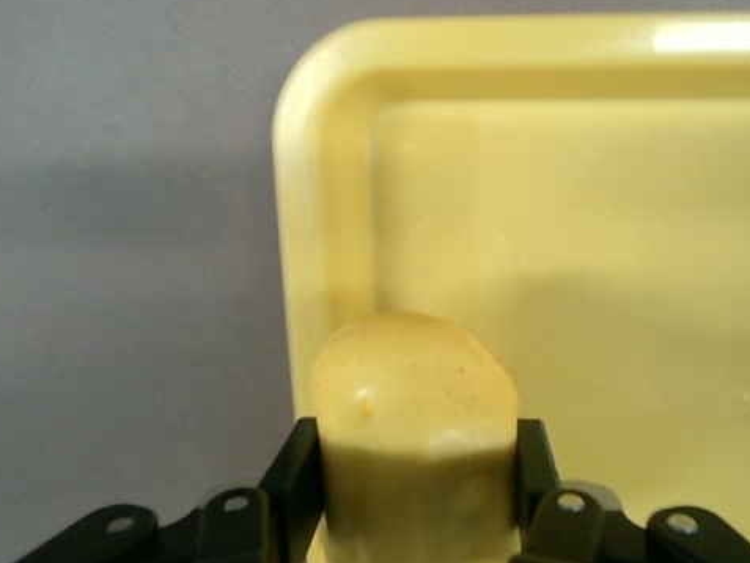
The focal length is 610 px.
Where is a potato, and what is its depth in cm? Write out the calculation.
Location: (414, 448)
Endpoints: (323, 464), (514, 464)
Span in the image = 514 - 323 = 191 px
Actual span: about 4.3 cm
Depth = focal length * actual span / span in the image = 610 * 4.3 / 191 = 13.7 cm
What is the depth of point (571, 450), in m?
0.238
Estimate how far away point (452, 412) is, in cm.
13.2
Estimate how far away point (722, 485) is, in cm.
23.4
